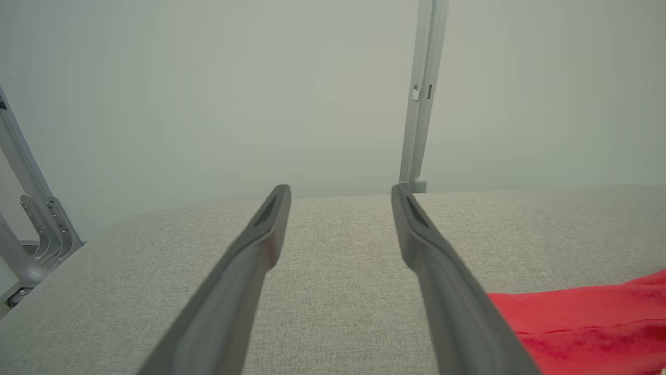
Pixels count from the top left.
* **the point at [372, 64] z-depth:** 58.9 centimetres
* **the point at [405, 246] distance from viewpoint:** 8.6 centimetres
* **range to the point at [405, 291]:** 23.8 centimetres
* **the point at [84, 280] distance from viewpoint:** 26.5 centimetres
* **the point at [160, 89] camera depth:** 57.6 centimetres
